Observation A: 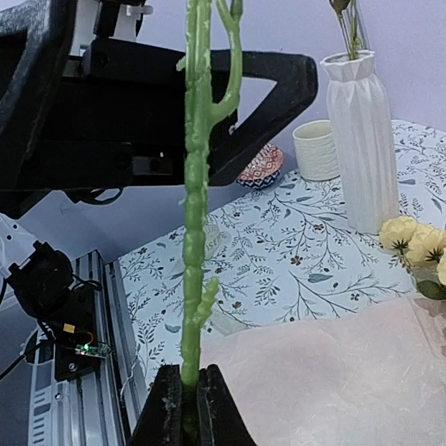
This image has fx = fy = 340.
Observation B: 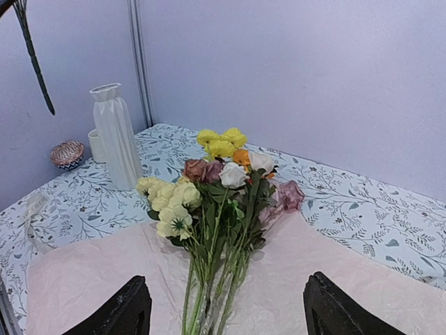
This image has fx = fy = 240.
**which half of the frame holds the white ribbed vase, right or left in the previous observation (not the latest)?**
Right

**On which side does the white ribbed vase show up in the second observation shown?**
Left

